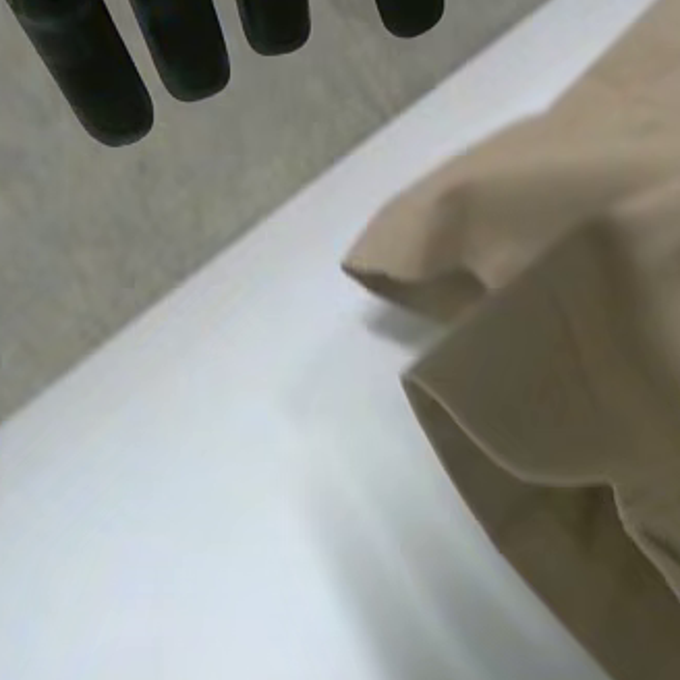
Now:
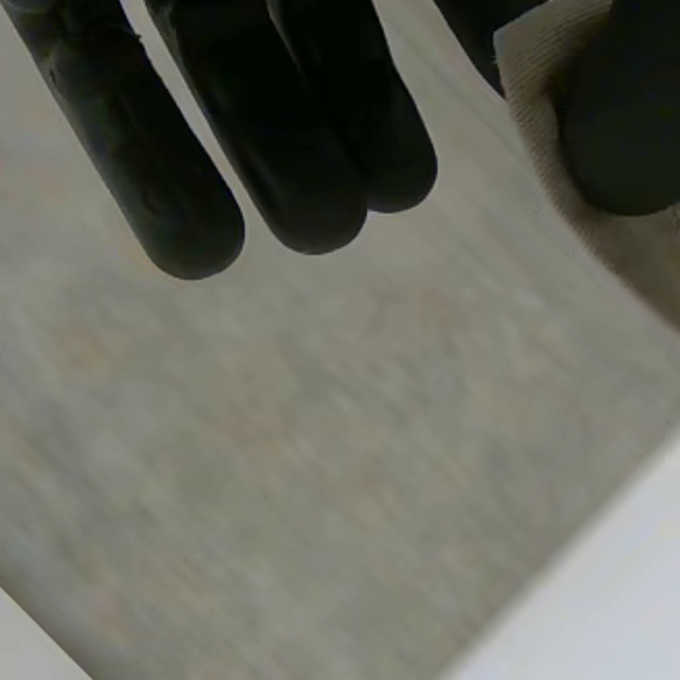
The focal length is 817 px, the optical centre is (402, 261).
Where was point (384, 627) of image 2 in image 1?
[8, 319]
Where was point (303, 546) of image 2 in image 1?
out of view
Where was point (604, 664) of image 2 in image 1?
[197, 353]
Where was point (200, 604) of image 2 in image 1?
out of view
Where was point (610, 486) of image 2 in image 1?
[258, 210]
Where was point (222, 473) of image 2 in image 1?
out of view
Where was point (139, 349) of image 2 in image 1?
out of view
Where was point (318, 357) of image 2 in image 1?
out of view
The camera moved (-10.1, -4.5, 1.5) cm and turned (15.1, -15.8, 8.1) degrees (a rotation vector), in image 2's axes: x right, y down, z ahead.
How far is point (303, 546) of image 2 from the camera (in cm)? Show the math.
In image 1: out of view, so can't triangulate
Depth by eye: about 68.6 cm
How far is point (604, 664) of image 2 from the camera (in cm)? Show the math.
In image 1: (197, 353)
Lens distortion: small
With the camera's turn undone = (197, 353) rotated by (-15.1, 15.8, -8.1) degrees = (452, 591)
Disparity in x = 452 - 604 = -152 px
Pixels from centre = 452 - 402 = 50 px
Depth = (focal length * move right - pixels from centre * move ahead) / disparity = (817 * (-10.1) - 50 * 1.5) / (-152) = (-8251.7 - 75) / (-152) = -8326.7 / (-152) = 54.8 cm
